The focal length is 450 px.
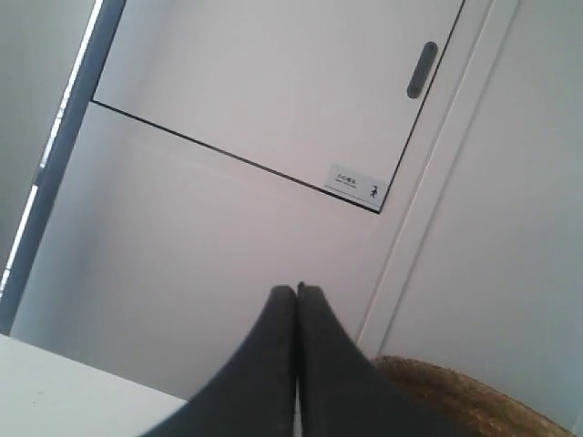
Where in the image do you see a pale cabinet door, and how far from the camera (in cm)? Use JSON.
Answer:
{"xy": [274, 83], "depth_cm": 114.5}

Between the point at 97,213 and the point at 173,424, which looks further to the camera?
the point at 97,213

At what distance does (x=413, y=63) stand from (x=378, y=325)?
67.5 centimetres

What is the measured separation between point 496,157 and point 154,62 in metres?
0.901

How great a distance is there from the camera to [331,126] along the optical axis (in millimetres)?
1149

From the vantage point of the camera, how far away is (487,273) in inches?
45.00

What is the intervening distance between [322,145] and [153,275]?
21.22 inches

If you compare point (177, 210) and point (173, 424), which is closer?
point (173, 424)

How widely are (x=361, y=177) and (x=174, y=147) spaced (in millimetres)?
481

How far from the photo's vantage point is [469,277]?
3.752 feet

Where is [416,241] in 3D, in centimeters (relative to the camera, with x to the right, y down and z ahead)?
(32.4, 11.1, 114.8)

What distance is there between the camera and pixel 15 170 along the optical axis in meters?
1.141

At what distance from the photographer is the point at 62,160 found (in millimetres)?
1162

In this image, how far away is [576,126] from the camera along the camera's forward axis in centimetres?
114.0

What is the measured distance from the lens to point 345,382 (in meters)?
0.072

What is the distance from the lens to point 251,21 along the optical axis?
1.142m

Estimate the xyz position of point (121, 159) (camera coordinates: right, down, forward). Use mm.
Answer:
(-425, -98, 1140)

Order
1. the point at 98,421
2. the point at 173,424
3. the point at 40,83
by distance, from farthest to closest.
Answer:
the point at 40,83
the point at 98,421
the point at 173,424
